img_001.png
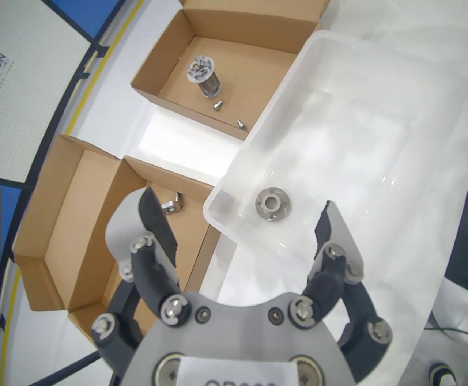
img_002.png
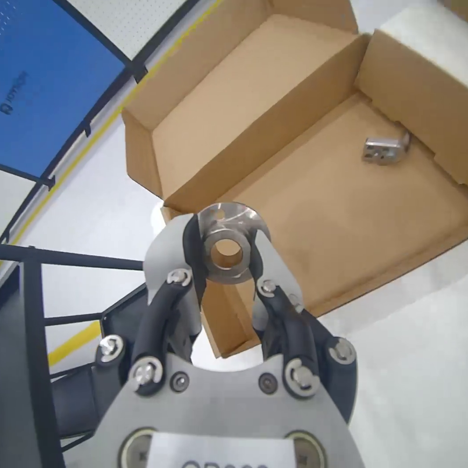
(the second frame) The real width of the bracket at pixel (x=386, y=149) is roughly 2.9 cm.
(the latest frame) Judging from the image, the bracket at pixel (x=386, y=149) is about 4.6 cm long.
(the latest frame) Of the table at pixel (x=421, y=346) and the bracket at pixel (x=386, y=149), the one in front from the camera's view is the table.
